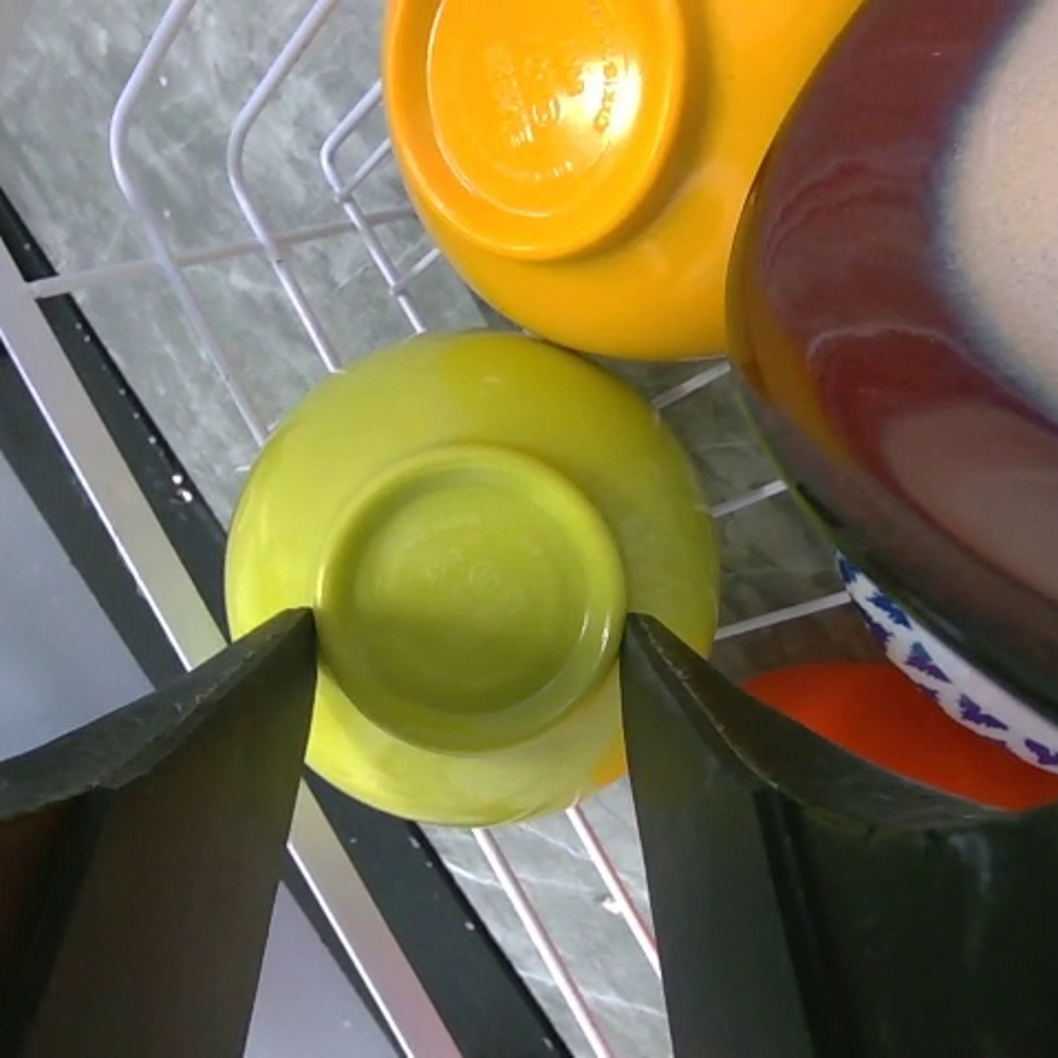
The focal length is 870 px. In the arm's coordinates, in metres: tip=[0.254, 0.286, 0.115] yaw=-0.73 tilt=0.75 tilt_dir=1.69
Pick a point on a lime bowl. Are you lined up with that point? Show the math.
Lime bowl: at (468, 580)
Going straight down, the gripper lands at: (464, 632)
Gap right in the picture ≈ 0.004 m
Gap up in the picture ≈ 0.013 m
Picture right, in the arm's axes = (cos(yaw), sin(yaw)) = (cos(-0.73), sin(-0.73)) = (0.745, -0.667)
Picture up, in the arm's axes = (-sin(yaw), cos(yaw)) = (0.667, 0.745)
Move = gap right · picture right + gap up · picture up = 0.004 · (0.745, -0.667) + 0.013 · (0.667, 0.745) = (0.012, 0.007) m
Target = tip + move = (0.254, 0.286) + (0.012, 0.007) = (0.266, 0.293) m
Distance to move = √(0.012² + 0.007²) = 0.014 m
Lined up (within 0.02 m)? 0.014 < 0.02, so yes
